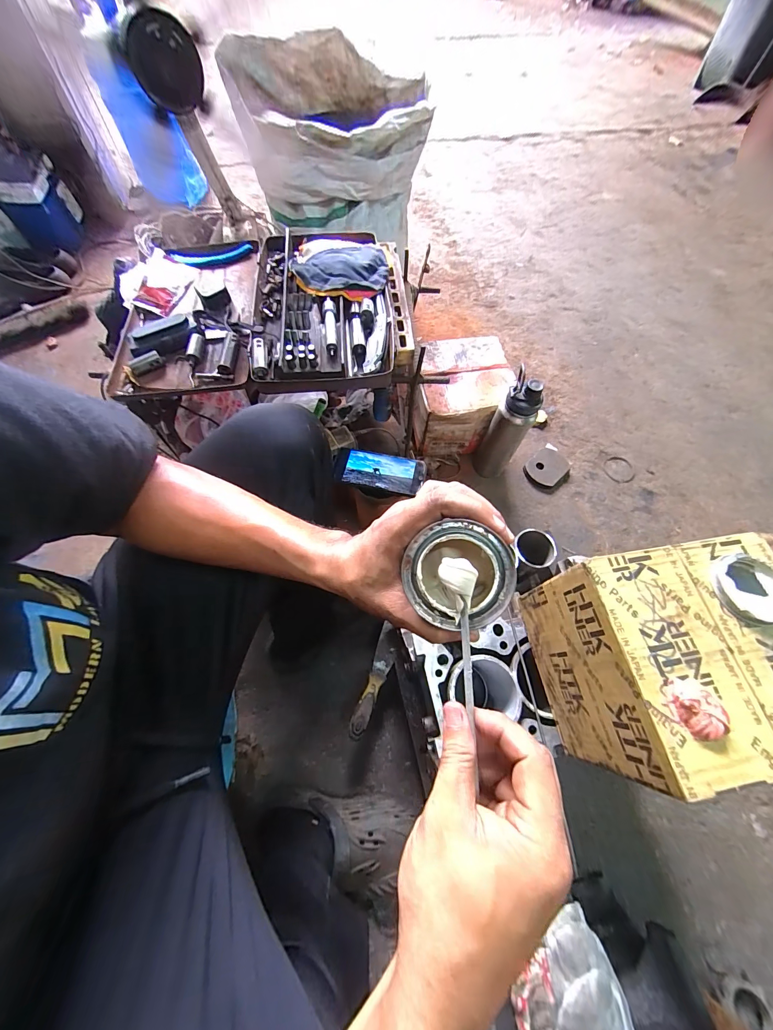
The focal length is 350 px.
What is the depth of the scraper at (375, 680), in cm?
61.8
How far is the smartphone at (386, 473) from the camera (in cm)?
64.0
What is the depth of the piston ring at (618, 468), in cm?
90.4
